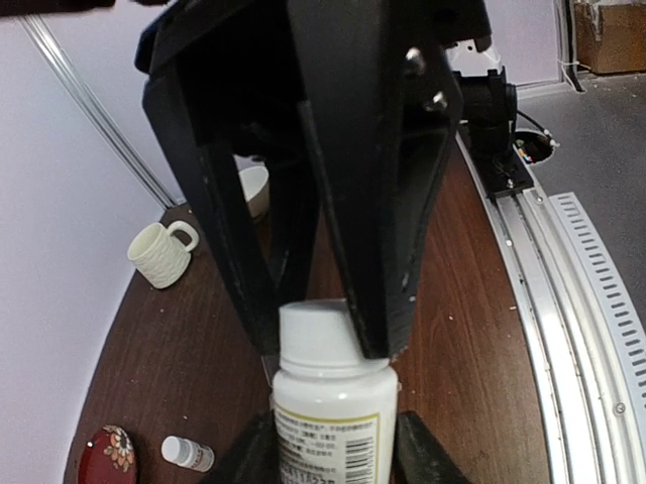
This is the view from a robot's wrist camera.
Input: Let me know the depth of the cap seen at <319, 328>. (in millimeters)
Output: ~73mm.
Input: What is the depth value of the point at <569, 178>? (in millimeters)
Output: ~387mm.
Input: Let me know the depth of the point at <515, 399>. (in millimeters)
Output: ~261mm.
Input: What distance is there between the point at <569, 178> and the cap seen at <319, 328>? (in millimeters)
Output: ~473mm.
Input: Which is closer: the point at <276, 255>, the white bottle seen at <333, 413>?
Output: The white bottle seen at <333, 413>.
Input: Depth reading at the point at <618, 277>? (in millimeters)
Output: ~279mm.
Input: Work out how far the point at <340, 426> is from the camera's viewpoint. (in millimeters)
Output: ~70mm.
